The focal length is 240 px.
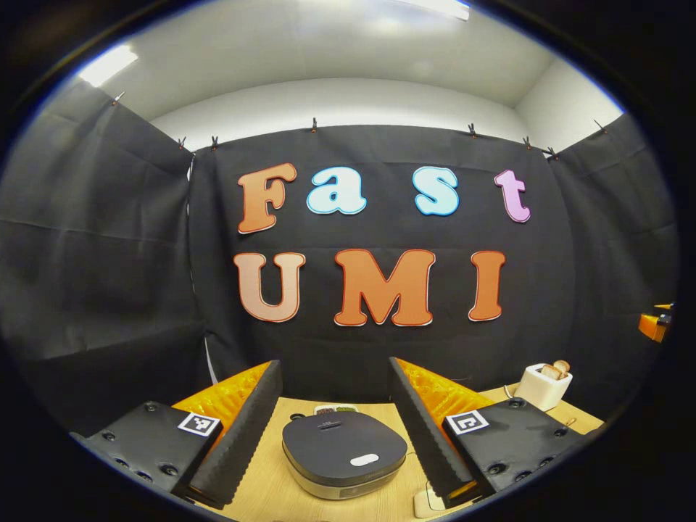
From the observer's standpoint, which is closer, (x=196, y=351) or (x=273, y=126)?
(x=196, y=351)

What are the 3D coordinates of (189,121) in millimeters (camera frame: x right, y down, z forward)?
(-1009, -1055, 978)

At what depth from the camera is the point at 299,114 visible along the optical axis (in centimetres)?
96.2

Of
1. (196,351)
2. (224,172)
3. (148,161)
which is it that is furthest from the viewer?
(224,172)

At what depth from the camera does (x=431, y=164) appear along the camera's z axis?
2.806ft

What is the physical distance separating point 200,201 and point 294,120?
2.183ft

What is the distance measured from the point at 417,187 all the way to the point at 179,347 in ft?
3.99

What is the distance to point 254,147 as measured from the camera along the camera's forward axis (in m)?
0.94

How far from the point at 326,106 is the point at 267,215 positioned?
75.1cm

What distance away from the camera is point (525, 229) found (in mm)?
792

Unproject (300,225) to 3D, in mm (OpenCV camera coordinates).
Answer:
(-183, -158, 872)

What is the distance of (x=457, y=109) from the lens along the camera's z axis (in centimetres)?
94.8

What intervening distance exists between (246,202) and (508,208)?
1.15 metres

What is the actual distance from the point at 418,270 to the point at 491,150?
2.582 feet

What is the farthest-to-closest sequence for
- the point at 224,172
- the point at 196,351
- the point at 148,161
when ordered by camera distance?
the point at 224,172 → the point at 196,351 → the point at 148,161

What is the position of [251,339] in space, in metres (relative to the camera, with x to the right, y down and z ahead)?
(-0.417, 0.393, 0.894)

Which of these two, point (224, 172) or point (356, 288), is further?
point (224, 172)

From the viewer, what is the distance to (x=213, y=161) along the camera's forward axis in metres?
0.95

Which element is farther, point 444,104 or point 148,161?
point 444,104

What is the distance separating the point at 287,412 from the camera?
26.64 inches

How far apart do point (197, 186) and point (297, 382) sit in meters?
1.16

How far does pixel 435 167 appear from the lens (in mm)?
852

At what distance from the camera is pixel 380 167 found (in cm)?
86.9
